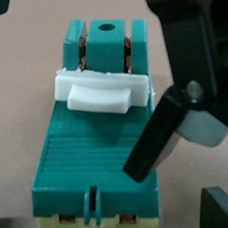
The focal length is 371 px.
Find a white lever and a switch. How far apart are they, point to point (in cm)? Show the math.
White lever: at (98, 95), depth ≈ 14.1 cm
Switch: at (95, 157), depth ≈ 13.2 cm
Difference in the image plane ≈ 2.1 cm
Depth difference = 14.1 − 13.2 = 0.9 cm
Distance = √(difference in the image plane² + depth difference²) = √(2.1² + 0.9²) = 2.3 cm
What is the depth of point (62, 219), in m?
0.13
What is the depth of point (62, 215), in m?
0.13
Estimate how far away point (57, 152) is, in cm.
13.5
